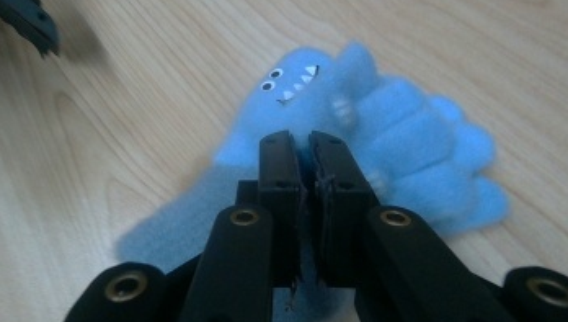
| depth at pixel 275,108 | 5 in |
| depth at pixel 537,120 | 6 in |
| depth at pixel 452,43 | 7 in |
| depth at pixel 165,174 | 6 in |
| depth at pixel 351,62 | 5 in |
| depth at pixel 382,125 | 5 in |
